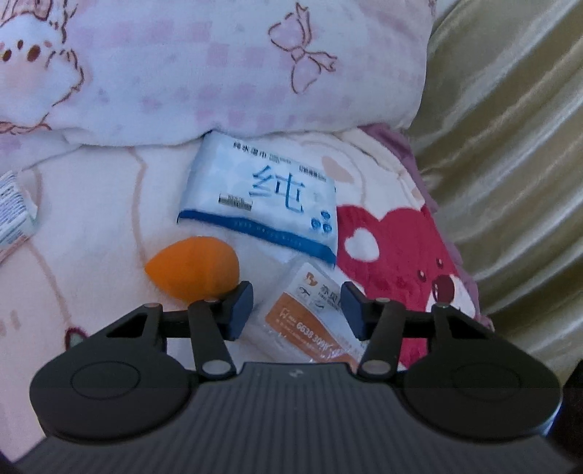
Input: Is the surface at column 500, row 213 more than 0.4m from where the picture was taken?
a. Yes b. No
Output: a
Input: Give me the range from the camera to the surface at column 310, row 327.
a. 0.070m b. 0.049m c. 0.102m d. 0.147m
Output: d
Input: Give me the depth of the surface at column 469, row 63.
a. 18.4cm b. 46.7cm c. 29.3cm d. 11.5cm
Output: b
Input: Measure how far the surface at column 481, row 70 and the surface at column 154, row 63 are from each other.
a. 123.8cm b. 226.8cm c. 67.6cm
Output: c
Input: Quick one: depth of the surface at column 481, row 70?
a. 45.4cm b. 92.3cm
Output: a
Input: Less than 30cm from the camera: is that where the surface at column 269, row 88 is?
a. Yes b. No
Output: a
